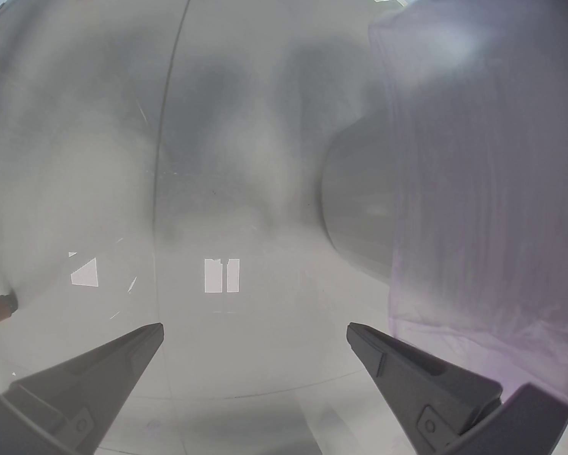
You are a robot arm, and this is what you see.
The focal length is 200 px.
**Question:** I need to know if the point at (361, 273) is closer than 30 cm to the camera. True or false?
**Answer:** true

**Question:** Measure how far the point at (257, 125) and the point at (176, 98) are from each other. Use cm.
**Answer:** around 8.1 cm

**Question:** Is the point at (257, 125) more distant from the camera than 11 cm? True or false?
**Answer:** true

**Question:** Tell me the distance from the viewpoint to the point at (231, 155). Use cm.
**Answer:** around 17.1 cm

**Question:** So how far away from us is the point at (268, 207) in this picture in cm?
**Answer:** around 18.8 cm

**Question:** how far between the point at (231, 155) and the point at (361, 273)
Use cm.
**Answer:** around 19.8 cm

